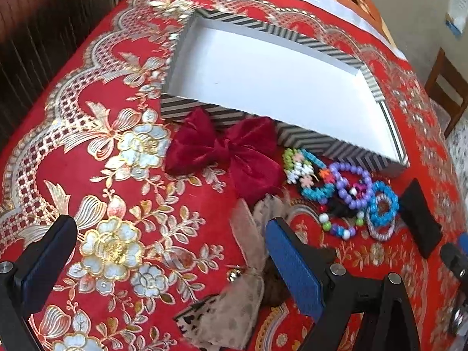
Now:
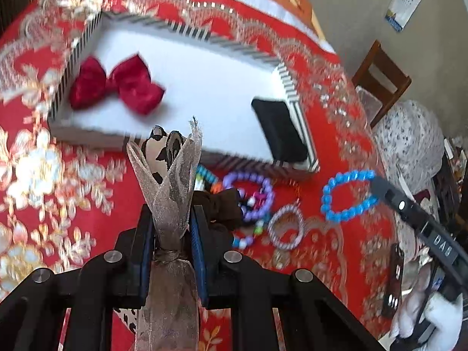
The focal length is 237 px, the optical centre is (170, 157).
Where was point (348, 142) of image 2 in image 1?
[427, 148]
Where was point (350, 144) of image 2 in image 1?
[428, 150]
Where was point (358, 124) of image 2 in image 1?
[433, 132]
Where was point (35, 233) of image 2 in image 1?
[135, 207]
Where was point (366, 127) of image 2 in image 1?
[440, 135]
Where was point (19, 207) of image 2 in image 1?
[119, 179]
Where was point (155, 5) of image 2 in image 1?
[244, 8]
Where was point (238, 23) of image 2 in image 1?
[320, 28]
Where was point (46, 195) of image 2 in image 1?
[151, 169]
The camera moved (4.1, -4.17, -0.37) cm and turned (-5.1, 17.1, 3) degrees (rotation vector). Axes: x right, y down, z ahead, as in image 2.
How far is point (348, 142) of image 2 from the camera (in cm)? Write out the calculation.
In image 1: (427, 148)
Lens distortion: too large to triangulate
Depth by eye: about 39.7 cm
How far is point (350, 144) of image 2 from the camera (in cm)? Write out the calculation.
In image 1: (428, 150)
Lens distortion: too large to triangulate
Depth by eye: about 39.7 cm
